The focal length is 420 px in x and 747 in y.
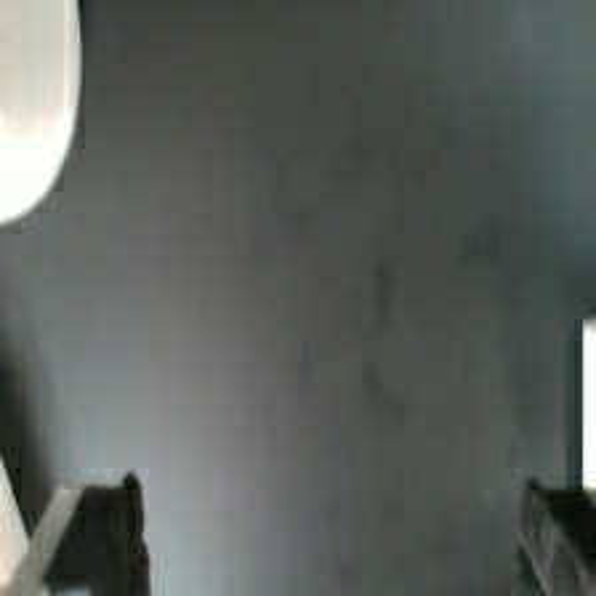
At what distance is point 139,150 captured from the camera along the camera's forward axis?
0.172m

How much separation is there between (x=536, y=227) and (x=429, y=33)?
0.066 metres

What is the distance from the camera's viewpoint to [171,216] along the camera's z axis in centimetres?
17.7

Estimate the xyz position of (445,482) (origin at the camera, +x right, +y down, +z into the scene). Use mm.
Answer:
(69, 51, 203)

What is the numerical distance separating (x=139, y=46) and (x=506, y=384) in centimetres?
17.7

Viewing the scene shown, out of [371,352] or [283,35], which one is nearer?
[283,35]

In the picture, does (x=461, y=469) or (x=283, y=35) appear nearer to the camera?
(x=283, y=35)

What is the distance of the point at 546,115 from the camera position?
169mm

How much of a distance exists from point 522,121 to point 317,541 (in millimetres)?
141

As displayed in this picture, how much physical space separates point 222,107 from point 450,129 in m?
0.092

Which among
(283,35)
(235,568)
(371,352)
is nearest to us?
(283,35)

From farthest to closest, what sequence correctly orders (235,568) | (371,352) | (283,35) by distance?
(235,568), (371,352), (283,35)

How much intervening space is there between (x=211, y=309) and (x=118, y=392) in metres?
0.050

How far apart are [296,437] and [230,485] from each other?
36mm

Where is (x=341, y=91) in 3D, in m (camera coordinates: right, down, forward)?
(0.016, -0.045, 0.167)

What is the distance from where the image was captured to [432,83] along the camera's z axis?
167 millimetres

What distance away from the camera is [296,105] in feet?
0.553

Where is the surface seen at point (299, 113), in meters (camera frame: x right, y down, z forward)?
(-0.001, -0.041, 0.169)

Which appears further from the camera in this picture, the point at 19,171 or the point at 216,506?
the point at 216,506

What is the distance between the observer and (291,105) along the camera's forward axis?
0.553 ft

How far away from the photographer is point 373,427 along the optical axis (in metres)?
0.197

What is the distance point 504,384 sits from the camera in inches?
7.58

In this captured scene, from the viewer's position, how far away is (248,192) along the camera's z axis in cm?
17.5
